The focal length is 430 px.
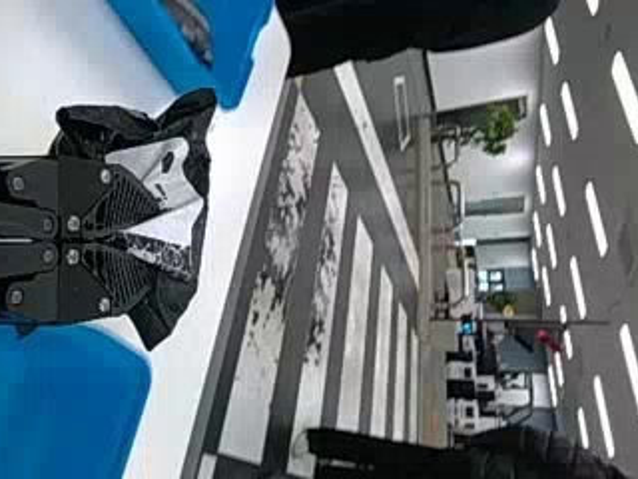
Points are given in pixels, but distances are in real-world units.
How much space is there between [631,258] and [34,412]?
6.35 meters

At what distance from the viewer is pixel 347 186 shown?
155.88 inches

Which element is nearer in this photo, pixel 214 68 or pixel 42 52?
pixel 42 52

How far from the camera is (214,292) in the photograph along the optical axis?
587mm

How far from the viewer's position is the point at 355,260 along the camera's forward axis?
400.2 cm

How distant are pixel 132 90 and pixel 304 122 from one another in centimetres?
265.1

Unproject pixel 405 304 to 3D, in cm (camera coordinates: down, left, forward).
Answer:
(89.0, -117.6, 602.1)

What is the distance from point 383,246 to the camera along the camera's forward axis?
5102 mm

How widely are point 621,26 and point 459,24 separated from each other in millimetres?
5077

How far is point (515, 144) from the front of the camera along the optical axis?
8736mm

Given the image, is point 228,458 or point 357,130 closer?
point 228,458

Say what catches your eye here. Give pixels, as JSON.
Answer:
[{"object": "packet", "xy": [182, 188]}]

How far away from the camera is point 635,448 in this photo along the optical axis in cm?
569.8

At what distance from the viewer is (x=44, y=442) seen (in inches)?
12.99

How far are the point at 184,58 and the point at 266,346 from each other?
198.6 centimetres

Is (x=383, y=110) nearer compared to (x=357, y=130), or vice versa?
(x=357, y=130)

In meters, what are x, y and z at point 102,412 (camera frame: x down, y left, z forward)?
(0.140, 0.175, 0.339)

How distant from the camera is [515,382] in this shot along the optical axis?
30.708 feet
